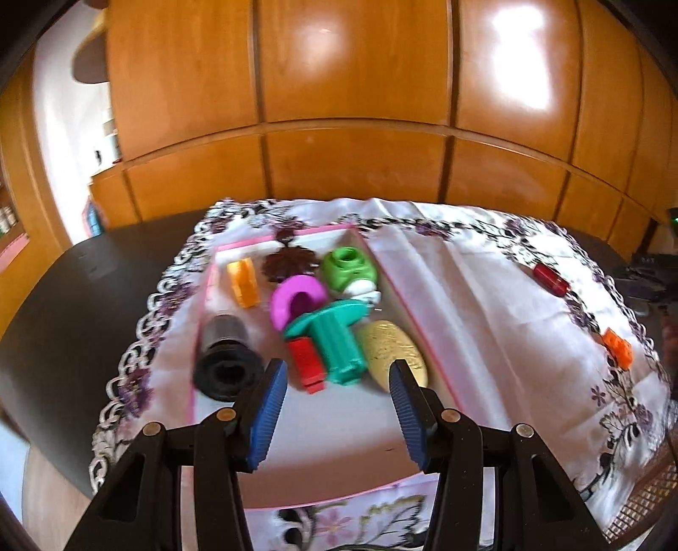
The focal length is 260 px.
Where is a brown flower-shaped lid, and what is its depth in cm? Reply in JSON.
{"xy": [290, 260], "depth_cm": 26.8}
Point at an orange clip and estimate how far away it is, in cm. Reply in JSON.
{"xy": [244, 281], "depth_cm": 26.6}
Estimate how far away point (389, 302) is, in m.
0.252
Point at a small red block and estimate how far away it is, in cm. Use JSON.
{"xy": [307, 364], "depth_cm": 18.3}
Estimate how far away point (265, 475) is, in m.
0.148
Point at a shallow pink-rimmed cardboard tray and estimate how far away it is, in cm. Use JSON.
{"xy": [420, 340], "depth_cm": 20.6}
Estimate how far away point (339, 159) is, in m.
0.476
